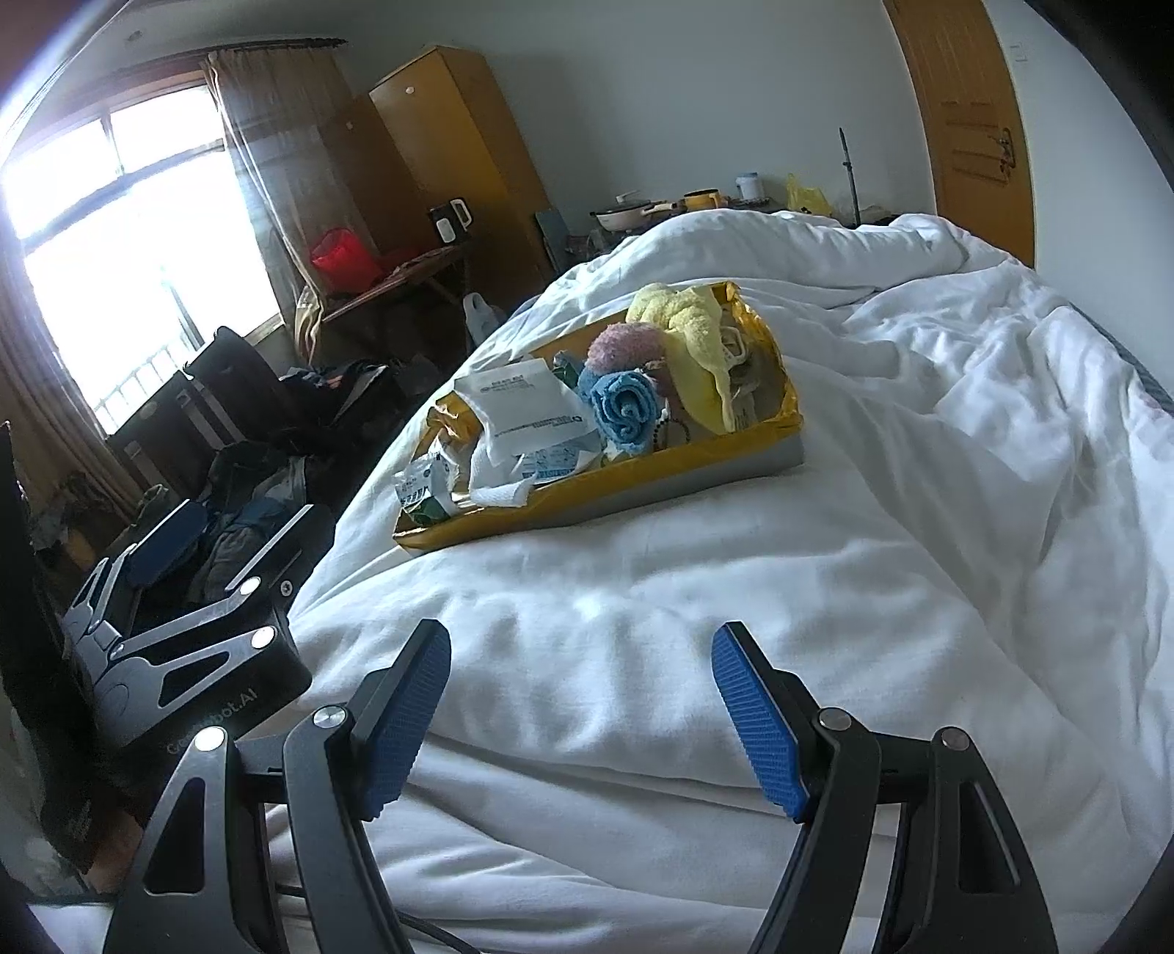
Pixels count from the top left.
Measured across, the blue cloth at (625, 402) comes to 4 cm.
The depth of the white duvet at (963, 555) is 24 cm.
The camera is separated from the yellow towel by 25 cm.
